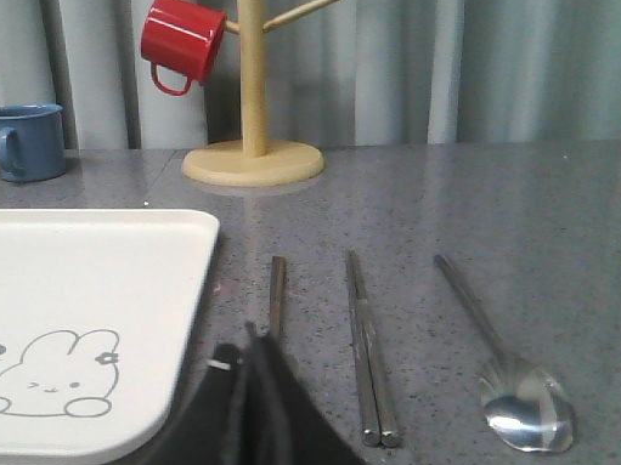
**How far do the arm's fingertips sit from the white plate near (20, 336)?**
24.1cm

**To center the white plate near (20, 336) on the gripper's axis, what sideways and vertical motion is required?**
12.1cm left, then 10.0cm down

